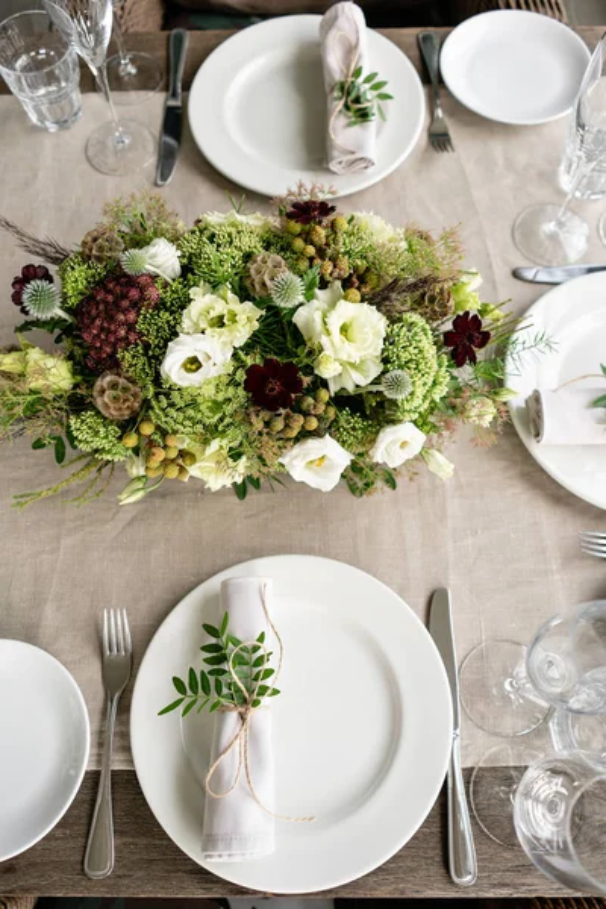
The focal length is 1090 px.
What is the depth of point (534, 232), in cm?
110.4
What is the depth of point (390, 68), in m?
1.161
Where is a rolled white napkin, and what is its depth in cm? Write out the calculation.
Position in the image: (241, 808)
Opposite edges: (238, 859), (247, 577)
Span in pixels = sqrt((247 - 238)^2 + (859 - 577)^2) = 282 px
Actual span ≈ 21.8 cm
Distance from the camera = focal length * actual span / span in pixels = 1090 * 21.8 / 282 = 84.3 cm
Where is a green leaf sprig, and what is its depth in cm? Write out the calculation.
Position in the image: (220, 676)
Opposite edges: (159, 715), (264, 649)
Span in pixels = sqrt((264 - 159)^2 + (715 - 649)^2) = 124 px
Actual span ≈ 10.0 cm
Distance from the camera = focal length * actual span / span in pixels = 1090 * 10.0 / 124 = 87.9 cm
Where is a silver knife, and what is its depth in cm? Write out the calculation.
Position in the image: (456, 779)
Opposite edges: (441, 588), (465, 885)
Span in pixels = sqrt((465 - 441)^2 + (885 - 588)^2) = 298 px
Actual span ≈ 23.6 cm
Distance from the camera = focal length * actual span / span in pixels = 1090 * 23.6 / 298 = 86.3 cm
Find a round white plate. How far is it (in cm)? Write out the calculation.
Position in the image: (318, 726)
Opposite edges: (249, 887), (367, 574)
Span in pixels = sqrt((367 - 249)^2 + (887 - 574)^2) = 335 px
Actual span ≈ 27.3 cm
Distance from the camera = focal length * actual span / span in pixels = 1090 * 27.3 / 335 = 88.8 cm
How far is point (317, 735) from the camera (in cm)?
89.8
